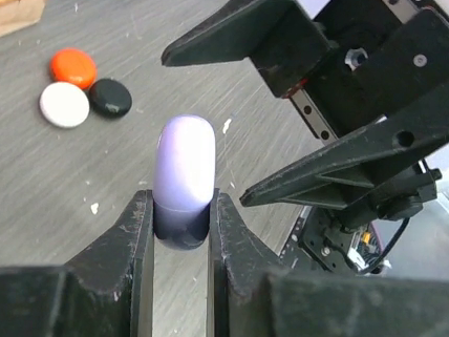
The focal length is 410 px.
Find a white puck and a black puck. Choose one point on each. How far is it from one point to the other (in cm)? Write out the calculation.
White puck: at (63, 102), depth ~ 41.5 cm
Black puck: at (110, 97), depth ~ 45.0 cm
Gap in the image plane ~ 4.3 cm
Depth gap = 45.0 - 41.5 = 3.5 cm
Total distance = sqrt(gap in the image plane**2 + depth gap**2) = sqrt(4.3**2 + 3.5**2) = 5.5 cm
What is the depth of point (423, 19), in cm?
20.0
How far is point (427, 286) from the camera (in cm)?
3.4
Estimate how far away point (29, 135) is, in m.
0.40
